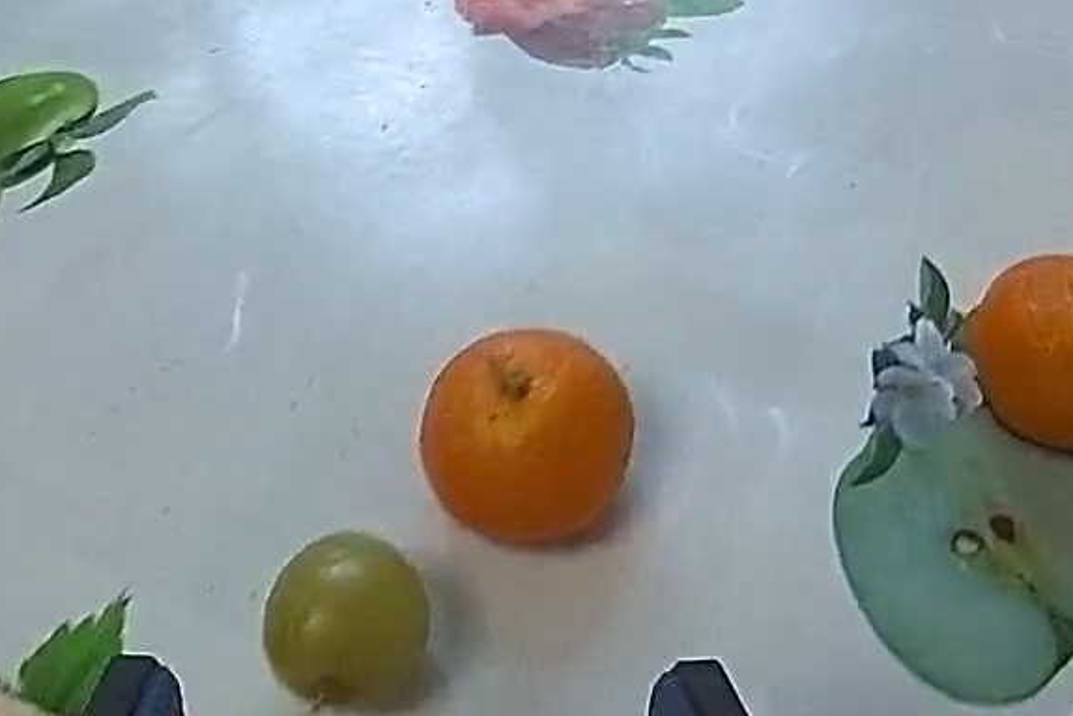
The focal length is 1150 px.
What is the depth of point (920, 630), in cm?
17.3
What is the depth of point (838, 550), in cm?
18.5
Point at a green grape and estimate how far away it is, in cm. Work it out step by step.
Location: (348, 617)
Opposite edges: (346, 531), (346, 711)
Apparent size = 711 - 531 = 180 px
Real size ≈ 2.8 cm
Depth = focal length * real size / apparent size = 1150 * 2.8 / 180 = 17.9 cm
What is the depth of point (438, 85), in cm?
27.7
